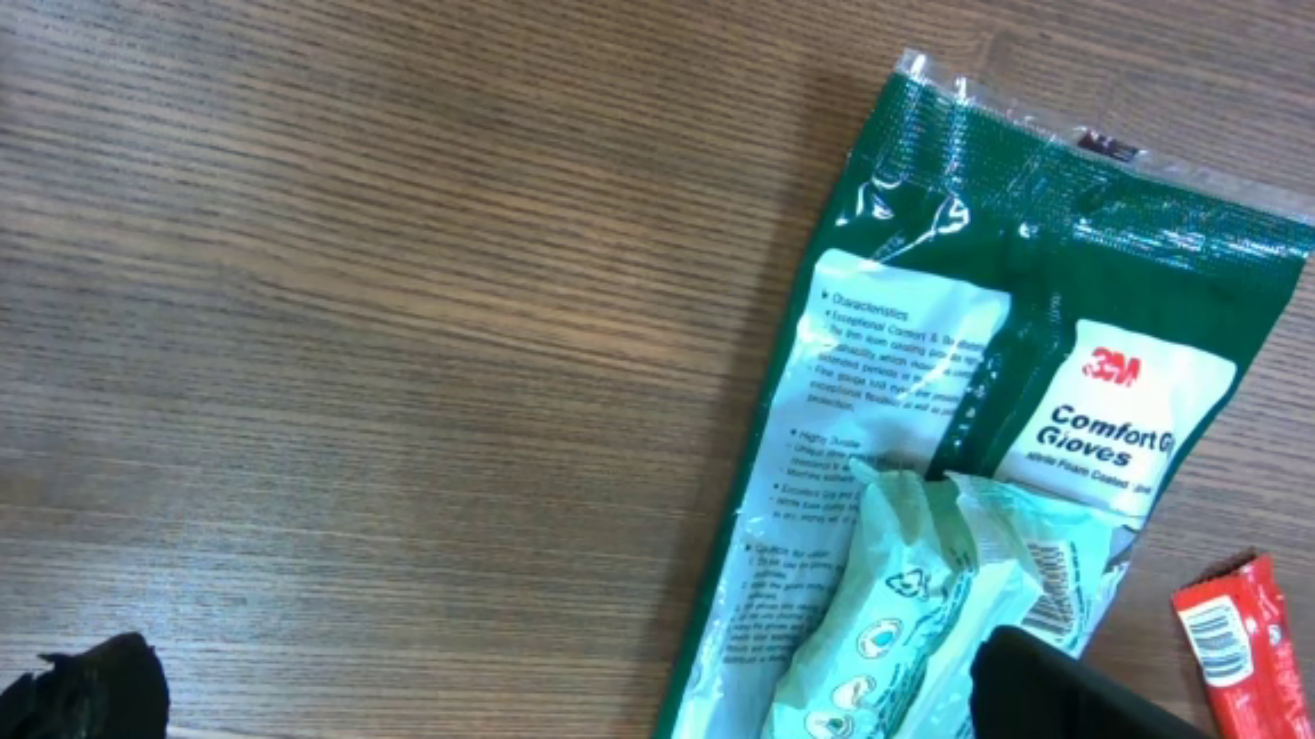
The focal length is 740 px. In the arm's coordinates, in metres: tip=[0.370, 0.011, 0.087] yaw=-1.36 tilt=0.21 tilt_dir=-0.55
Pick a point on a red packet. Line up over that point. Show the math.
Red packet: pixel (1231, 605)
Where the gripper would land: (527, 428)
Offset right in the image ≈ 0.230 m
Offset up in the image ≈ -0.071 m
Image right, in the arm's axes = (cos(yaw), sin(yaw)) = (cos(-1.36), sin(-1.36)) = (0.209, -0.978)
Image up, in the arm's axes = (-sin(yaw), cos(yaw)) = (0.978, 0.209)
Move = offset right × image right + offset up × image up = 0.230 × (0.209, -0.978) + (-0.071) × (0.978, 0.209) = (-0.021, -0.240) m
Target = tip + move = (0.370, 0.011) + (-0.021, -0.240) = (0.349, -0.229) m
Distance to move = √((-0.021)² + (-0.240)²) = 0.241 m
Lined up already (within 0.02 m)? 0.241 ≥ 0.02, so no
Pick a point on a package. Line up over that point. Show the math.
Package: pixel (1049, 274)
Where the gripper would land: (527, 428)
Offset right in the image ≈ 0.130 m
Offset up in the image ≈ 0.040 m
Image right, in the arm's axes = (cos(yaw), sin(yaw)) = (cos(-1.36), sin(-1.36)) = (0.209, -0.978)
Image up, in the arm's axes = (-sin(yaw), cos(yaw)) = (0.978, 0.209)
Move = offset right × image right + offset up × image up = 0.130 × (0.209, -0.978) + 0.040 × (0.978, 0.209) = (0.066, -0.119) m
Target = tip + move = (0.370, 0.011) + (0.066, -0.119) = (0.436, -0.108) m
Distance to move = √(0.066² + (-0.119)²) = 0.136 m
Lined up already (within 0.02 m)? 0.136 ≥ 0.02, so no
